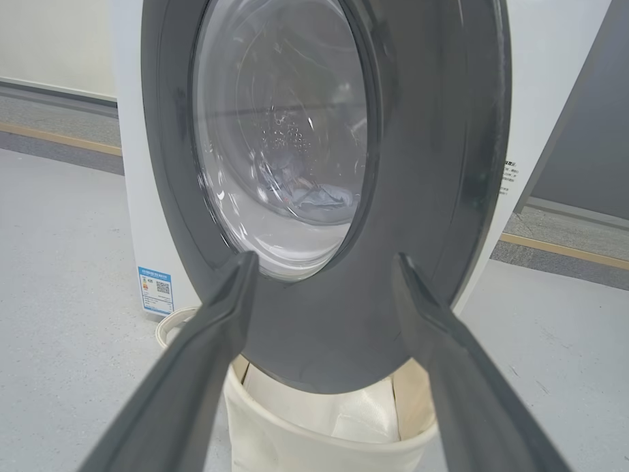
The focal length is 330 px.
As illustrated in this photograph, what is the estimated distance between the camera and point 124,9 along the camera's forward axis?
1.576ft

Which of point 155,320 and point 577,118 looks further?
point 577,118

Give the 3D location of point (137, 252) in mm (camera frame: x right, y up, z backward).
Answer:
(-350, -33, -677)

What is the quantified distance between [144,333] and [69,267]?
34.0 cm

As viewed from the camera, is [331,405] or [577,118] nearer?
[331,405]

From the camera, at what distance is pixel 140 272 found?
0.701 meters

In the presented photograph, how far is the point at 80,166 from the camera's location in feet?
4.846

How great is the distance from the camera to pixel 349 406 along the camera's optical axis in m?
0.563

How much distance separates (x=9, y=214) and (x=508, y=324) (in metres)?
1.598

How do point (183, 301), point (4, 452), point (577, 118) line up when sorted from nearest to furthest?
point (4, 452) < point (183, 301) < point (577, 118)

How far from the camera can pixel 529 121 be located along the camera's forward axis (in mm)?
426

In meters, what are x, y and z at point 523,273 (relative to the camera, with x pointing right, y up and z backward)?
(0.814, -0.147, -1.232)

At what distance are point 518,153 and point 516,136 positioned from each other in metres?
0.024

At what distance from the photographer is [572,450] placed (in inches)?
24.38

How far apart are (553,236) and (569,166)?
43.9 centimetres

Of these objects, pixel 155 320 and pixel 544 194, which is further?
pixel 544 194

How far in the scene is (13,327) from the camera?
2.332ft

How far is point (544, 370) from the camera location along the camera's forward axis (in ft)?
2.672

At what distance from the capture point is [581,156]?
1431 mm

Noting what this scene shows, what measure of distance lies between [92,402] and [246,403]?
1.264 feet

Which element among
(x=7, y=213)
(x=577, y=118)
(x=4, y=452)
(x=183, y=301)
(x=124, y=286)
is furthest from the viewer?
(x=577, y=118)

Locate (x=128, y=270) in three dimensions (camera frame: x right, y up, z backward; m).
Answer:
(-0.500, -0.094, -0.918)

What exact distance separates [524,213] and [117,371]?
5.169ft
